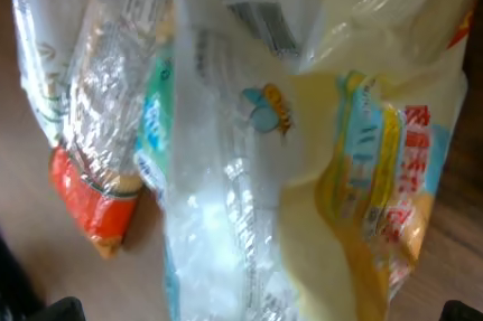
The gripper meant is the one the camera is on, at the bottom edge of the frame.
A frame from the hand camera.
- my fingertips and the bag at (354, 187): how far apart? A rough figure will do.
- 4 centimeters.
